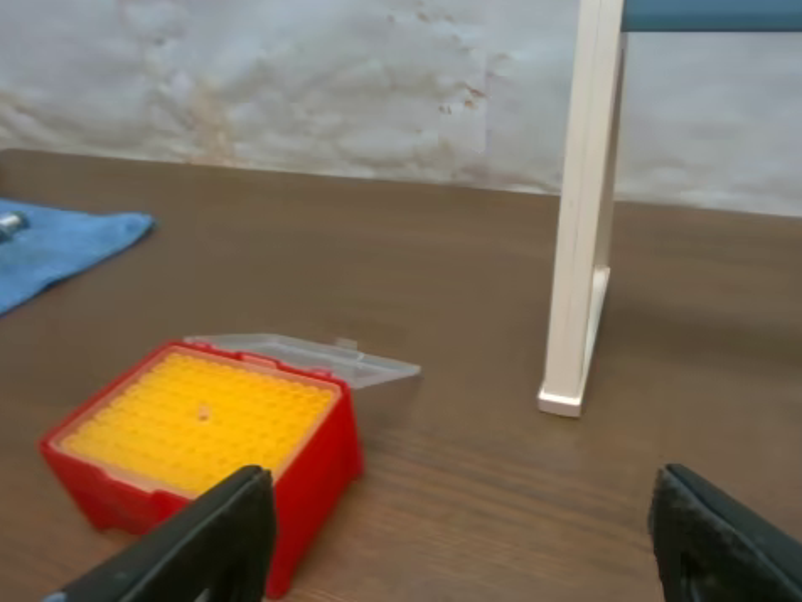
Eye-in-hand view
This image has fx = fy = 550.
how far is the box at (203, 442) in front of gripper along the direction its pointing 11.8 centimetres
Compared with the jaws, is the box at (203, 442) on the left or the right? Left
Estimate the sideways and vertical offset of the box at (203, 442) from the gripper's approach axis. Left by 12.2 centimetres, down by 10.4 centimetres
